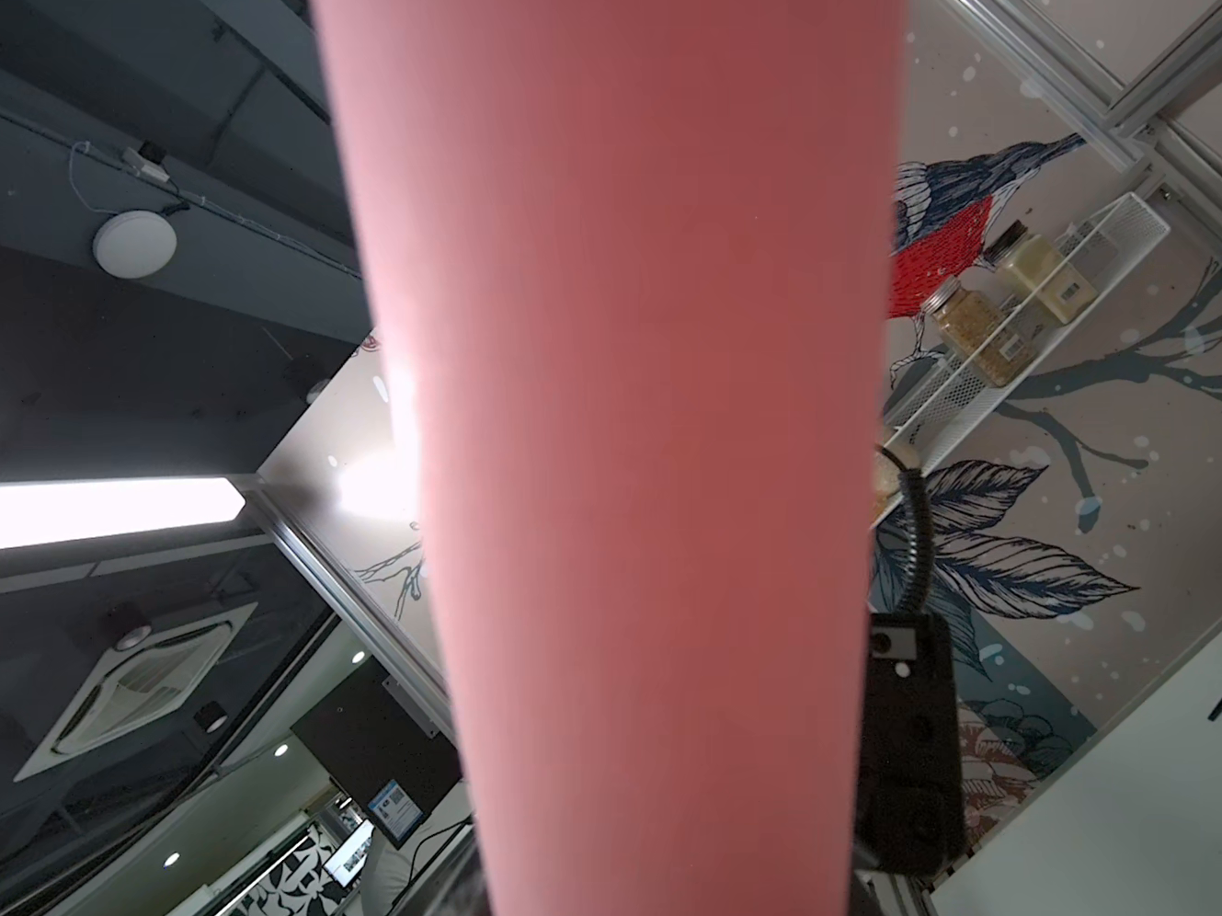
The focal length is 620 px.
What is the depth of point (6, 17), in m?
1.823
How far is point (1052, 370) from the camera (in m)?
0.724
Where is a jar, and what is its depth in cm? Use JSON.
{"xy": [1023, 256], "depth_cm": 62.1}
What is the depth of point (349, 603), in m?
0.836
